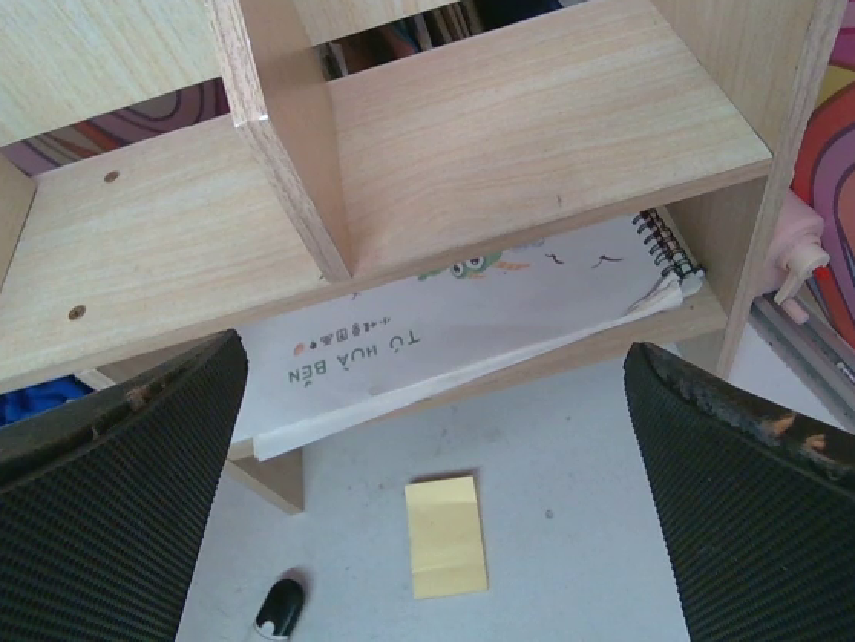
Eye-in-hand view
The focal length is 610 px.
1. Estimate the distance from the camera to the pale plywood bookshelf at pixel column 659, row 94.
27.7 cm.
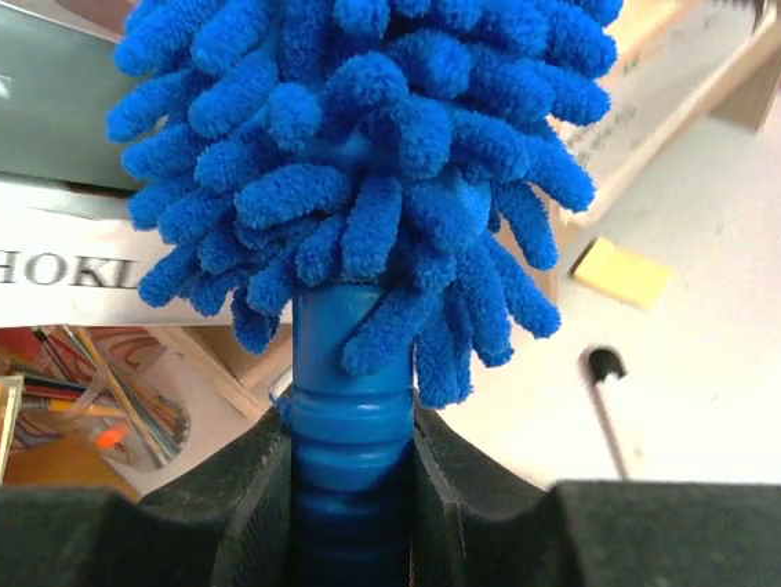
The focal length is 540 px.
2. Estimate the distance from the camera to the bright-blue fluffy duster at pixel column 337, row 141.
9.1 cm.
